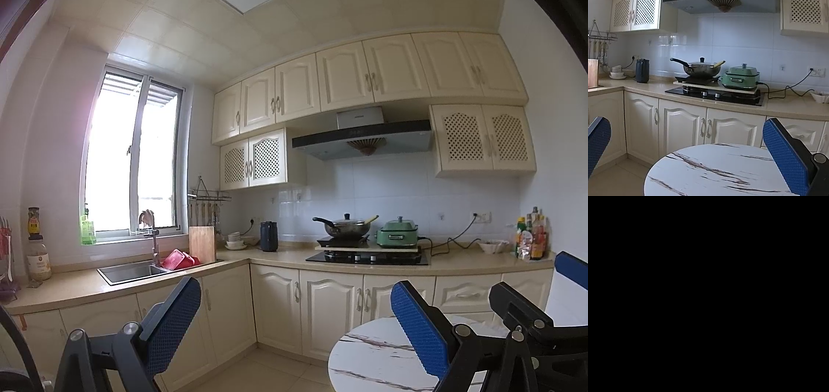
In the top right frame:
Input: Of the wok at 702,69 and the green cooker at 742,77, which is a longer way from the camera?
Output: wok
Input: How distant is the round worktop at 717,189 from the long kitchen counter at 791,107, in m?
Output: 0.89
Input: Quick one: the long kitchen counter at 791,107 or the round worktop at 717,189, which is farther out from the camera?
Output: long kitchen counter
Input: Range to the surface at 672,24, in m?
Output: 1.76
